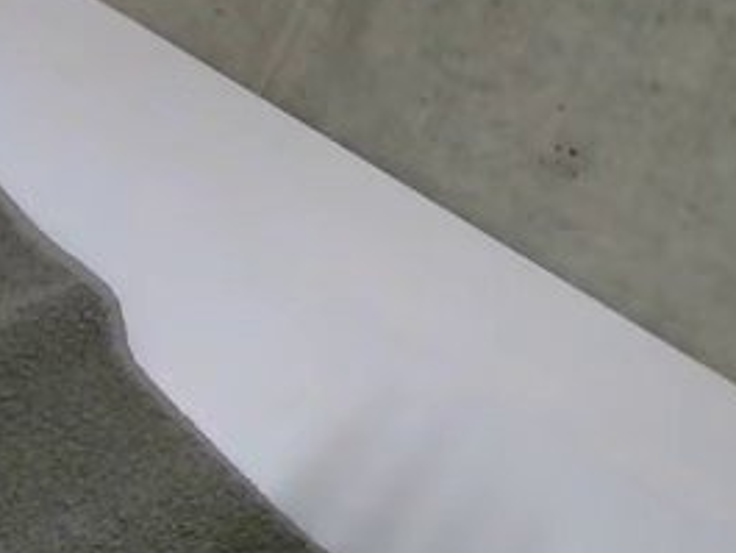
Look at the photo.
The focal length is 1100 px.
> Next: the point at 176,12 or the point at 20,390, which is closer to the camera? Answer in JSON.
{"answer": "point at 20,390"}
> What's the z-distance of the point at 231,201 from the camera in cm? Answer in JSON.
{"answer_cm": 62}
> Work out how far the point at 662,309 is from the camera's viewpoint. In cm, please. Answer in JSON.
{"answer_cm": 70}
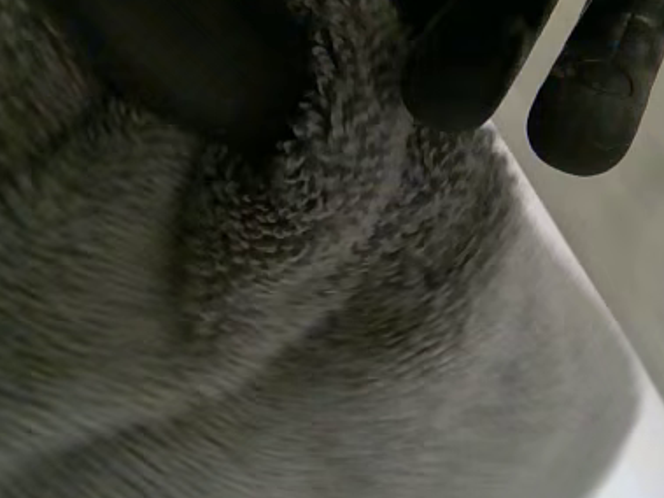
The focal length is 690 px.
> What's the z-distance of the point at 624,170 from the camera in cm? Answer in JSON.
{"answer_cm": 64}
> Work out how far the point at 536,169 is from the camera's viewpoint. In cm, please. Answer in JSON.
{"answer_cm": 69}
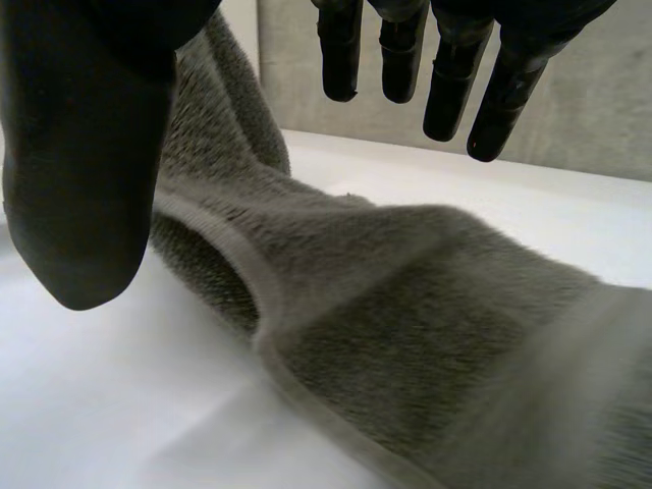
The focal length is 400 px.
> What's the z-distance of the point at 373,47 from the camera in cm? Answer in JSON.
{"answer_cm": 71}
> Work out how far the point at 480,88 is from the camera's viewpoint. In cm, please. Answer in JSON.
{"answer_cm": 62}
